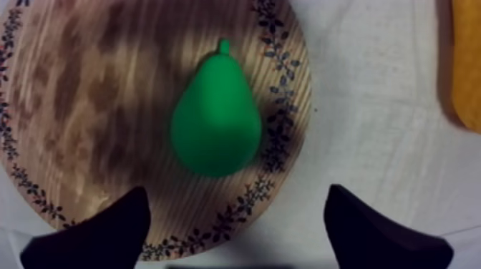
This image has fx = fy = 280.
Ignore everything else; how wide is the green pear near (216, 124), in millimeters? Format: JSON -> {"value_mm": 57}
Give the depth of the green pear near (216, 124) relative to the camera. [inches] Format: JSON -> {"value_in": 6.4}
